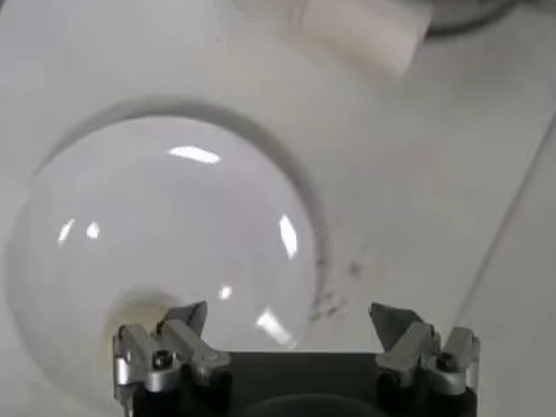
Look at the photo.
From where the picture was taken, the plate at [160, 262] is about 45.3cm away.
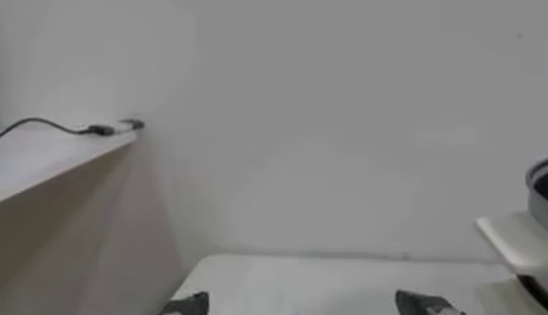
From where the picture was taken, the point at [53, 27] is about 77.4cm away.
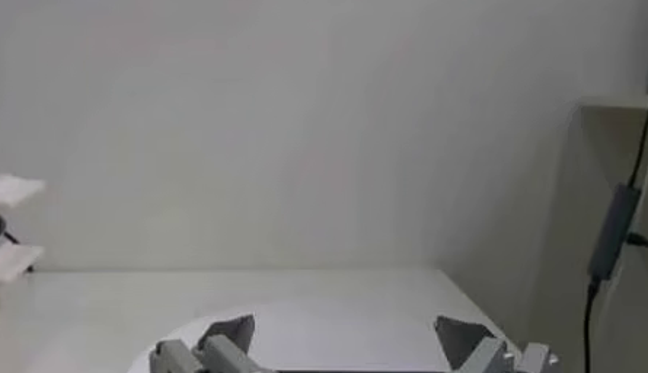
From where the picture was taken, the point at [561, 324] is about 79.8cm away.
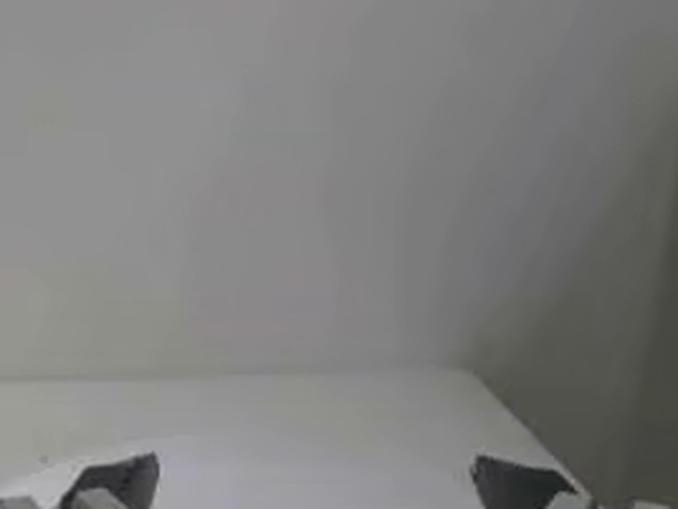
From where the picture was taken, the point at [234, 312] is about 70.3cm away.
